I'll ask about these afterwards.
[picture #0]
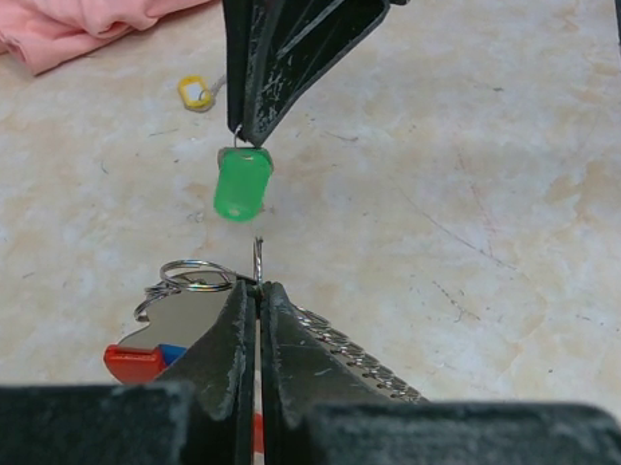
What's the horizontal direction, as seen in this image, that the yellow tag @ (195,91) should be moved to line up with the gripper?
right
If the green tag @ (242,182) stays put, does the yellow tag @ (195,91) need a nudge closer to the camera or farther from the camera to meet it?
closer
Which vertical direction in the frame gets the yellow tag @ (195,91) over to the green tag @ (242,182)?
down
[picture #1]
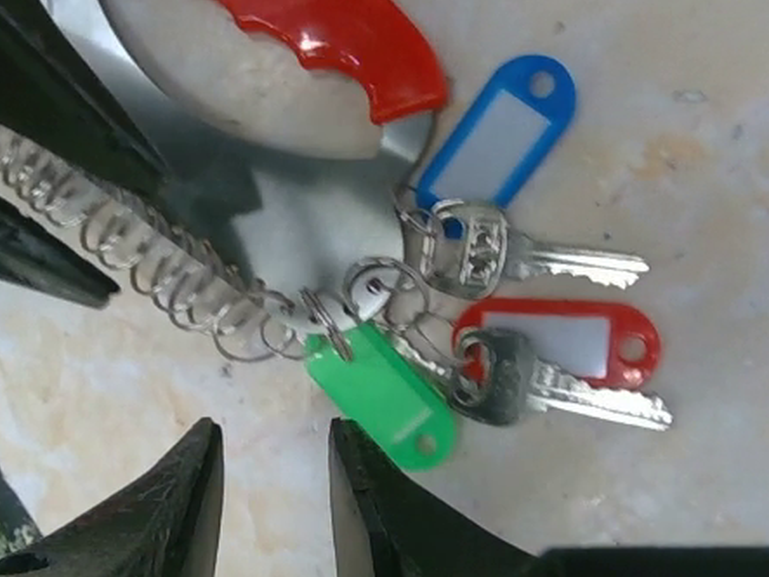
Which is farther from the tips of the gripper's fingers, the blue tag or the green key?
the blue tag
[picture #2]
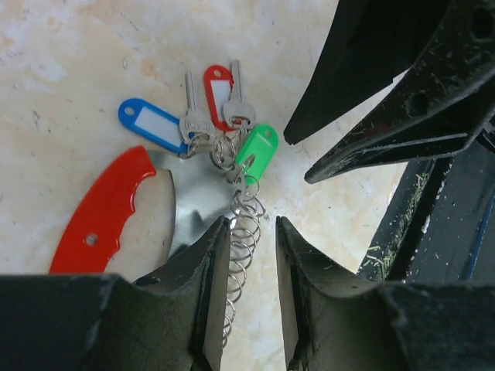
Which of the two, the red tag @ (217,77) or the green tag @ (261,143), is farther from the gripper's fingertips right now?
the red tag
